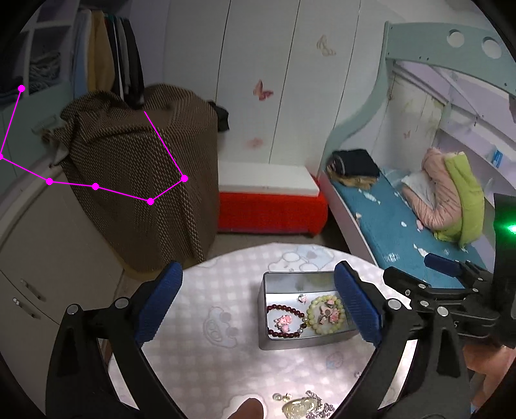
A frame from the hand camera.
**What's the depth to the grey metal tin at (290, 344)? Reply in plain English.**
Seen from the camera, the grey metal tin at (290, 344) lies at a depth of 19.4 cm.

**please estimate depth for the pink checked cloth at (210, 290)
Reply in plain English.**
From the viewpoint of this photo, the pink checked cloth at (210, 290) is 28.4 cm away.

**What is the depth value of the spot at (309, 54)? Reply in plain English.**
From the viewpoint of this photo, the spot at (309, 54) is 89.7 cm away.

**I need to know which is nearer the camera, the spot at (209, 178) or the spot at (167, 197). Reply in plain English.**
Between the spot at (209, 178) and the spot at (167, 197), the one that comes first in depth is the spot at (167, 197).

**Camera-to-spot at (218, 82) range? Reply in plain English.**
The z-distance from the camera to the spot at (218, 82) is 98.3 cm.

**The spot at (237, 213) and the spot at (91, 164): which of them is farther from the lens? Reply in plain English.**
Of the spot at (237, 213) and the spot at (91, 164), the one farther from the camera is the spot at (237, 213).

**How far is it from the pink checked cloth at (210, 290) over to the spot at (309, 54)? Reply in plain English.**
The actual distance between the pink checked cloth at (210, 290) and the spot at (309, 54) is close to 127.1 cm.

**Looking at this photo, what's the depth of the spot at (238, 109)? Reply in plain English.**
Seen from the camera, the spot at (238, 109) lies at a depth of 110.8 cm.

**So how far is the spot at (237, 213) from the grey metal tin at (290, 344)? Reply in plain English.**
Between the spot at (237, 213) and the grey metal tin at (290, 344), the distance is 97.7 cm.

